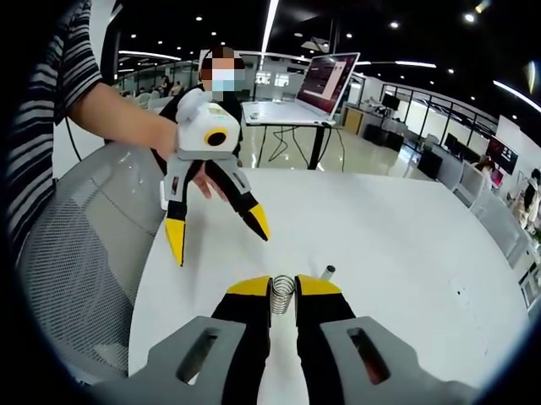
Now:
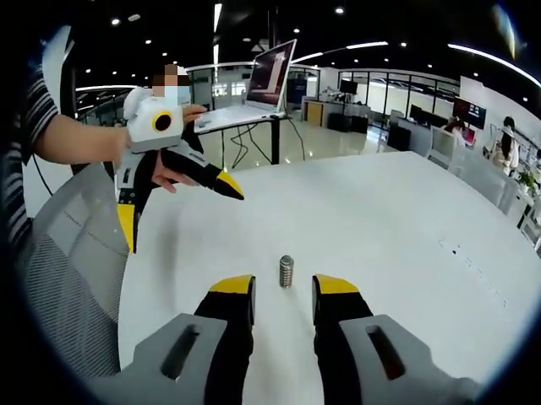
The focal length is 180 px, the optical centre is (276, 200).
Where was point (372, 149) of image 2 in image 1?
[401, 169]
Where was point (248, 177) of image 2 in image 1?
[284, 179]
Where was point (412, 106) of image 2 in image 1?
[449, 135]
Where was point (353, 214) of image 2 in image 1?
[379, 238]
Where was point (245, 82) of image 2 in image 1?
[289, 75]
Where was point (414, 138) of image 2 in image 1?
[444, 167]
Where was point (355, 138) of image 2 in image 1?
[387, 154]
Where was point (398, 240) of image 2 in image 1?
[413, 272]
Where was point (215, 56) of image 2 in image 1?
[263, 45]
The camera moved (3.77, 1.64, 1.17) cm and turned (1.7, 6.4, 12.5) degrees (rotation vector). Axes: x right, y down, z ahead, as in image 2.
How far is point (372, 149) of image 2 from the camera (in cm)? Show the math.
In image 1: (401, 169)
Lens distortion: too large to triangulate
Depth ~ 343.5 cm
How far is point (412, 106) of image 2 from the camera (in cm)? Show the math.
In image 1: (449, 135)
Lens distortion: too large to triangulate
Depth ~ 340.6 cm
